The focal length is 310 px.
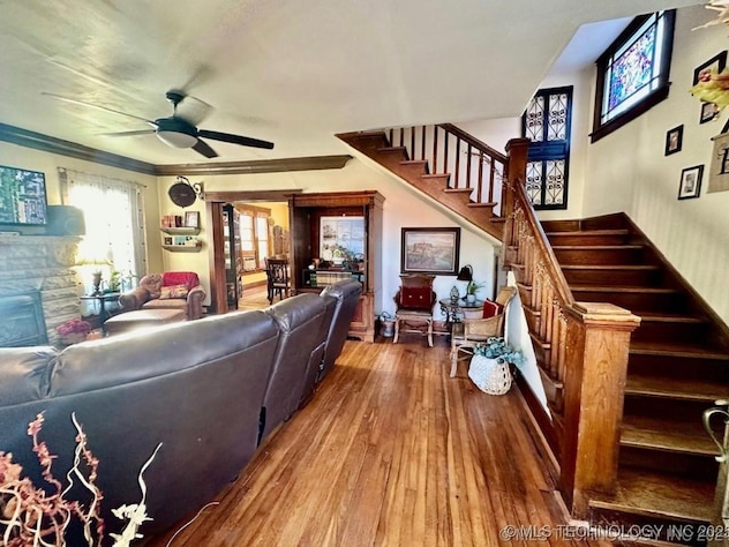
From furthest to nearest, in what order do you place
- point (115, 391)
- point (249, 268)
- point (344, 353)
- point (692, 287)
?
point (249, 268)
point (344, 353)
point (692, 287)
point (115, 391)

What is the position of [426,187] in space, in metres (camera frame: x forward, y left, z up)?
(3.69, -0.73, 1.02)

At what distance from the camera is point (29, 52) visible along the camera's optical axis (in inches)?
85.9

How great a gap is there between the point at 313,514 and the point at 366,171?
4.18 m

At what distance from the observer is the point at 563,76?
13.5 feet

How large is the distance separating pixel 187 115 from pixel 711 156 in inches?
174

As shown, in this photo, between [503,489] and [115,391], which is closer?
[115,391]

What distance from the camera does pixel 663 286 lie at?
2.53m

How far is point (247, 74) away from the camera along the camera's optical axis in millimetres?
2337

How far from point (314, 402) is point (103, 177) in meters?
4.64

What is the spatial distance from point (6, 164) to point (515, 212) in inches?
223

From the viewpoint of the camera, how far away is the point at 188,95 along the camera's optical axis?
106 inches

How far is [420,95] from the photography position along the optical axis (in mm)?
2695

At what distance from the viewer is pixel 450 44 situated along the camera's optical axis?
1.98m

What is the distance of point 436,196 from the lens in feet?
12.1

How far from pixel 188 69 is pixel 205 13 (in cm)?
72

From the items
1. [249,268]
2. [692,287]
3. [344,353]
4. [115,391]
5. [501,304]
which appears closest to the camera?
[115,391]

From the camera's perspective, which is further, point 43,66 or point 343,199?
point 343,199

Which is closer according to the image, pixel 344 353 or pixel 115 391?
pixel 115 391

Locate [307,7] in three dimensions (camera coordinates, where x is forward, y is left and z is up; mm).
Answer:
(1655, 301, 1406)

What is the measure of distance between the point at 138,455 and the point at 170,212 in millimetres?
5461

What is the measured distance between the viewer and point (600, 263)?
2.92m

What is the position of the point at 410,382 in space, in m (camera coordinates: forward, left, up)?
(3.15, -0.46, -1.10)
